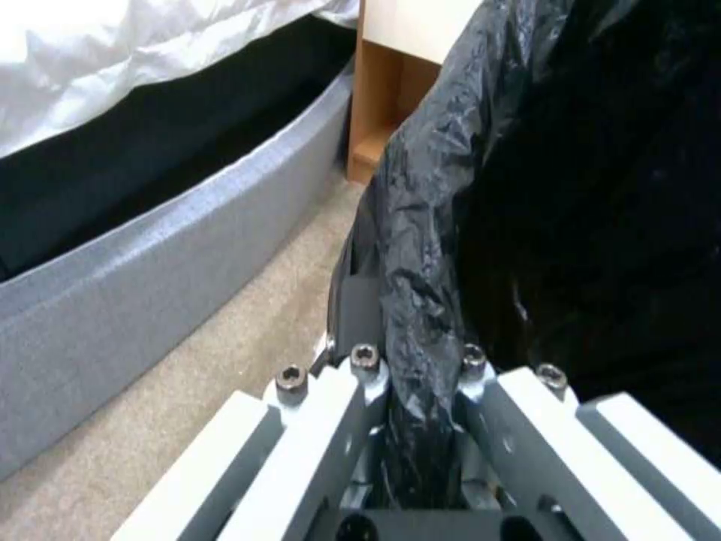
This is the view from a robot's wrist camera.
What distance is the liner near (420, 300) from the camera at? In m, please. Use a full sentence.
The distance from the camera to the liner near (420, 300) is 0.104 m.

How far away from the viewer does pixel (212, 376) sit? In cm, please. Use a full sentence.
From where the picture was taken, pixel (212, 376) is about 58.5 cm away.

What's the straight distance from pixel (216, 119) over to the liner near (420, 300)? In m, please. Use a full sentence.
Measured point to point, pixel (216, 119) and the liner near (420, 300) are 0.558 m apart.

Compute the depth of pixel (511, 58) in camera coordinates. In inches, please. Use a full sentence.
Measured from the camera, pixel (511, 58) is 5.6 in away.

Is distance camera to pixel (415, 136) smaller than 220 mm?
yes

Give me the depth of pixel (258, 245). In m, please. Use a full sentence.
Pixel (258, 245) is at a depth of 0.693 m.

